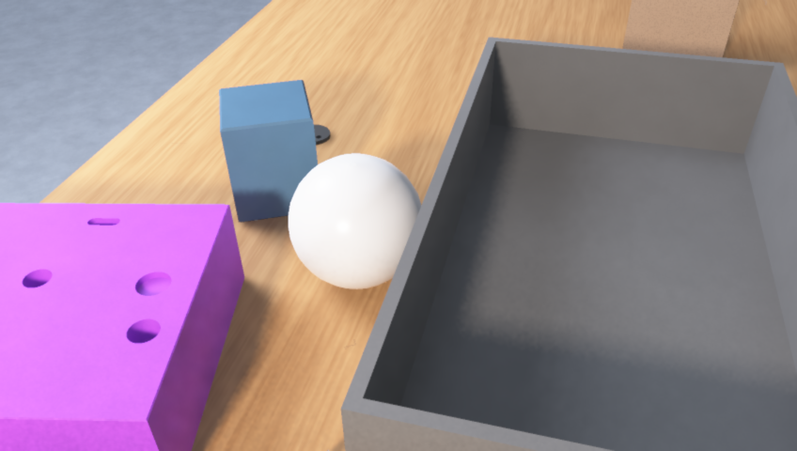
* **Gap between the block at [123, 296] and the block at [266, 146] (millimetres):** 45
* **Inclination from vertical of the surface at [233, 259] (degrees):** 0
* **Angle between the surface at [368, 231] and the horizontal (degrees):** 63
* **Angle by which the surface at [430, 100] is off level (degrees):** 0
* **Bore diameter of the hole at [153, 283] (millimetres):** 15
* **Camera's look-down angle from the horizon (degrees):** 38
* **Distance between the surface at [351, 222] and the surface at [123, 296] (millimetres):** 100
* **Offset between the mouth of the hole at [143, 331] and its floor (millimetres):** 11
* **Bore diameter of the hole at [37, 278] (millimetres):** 12
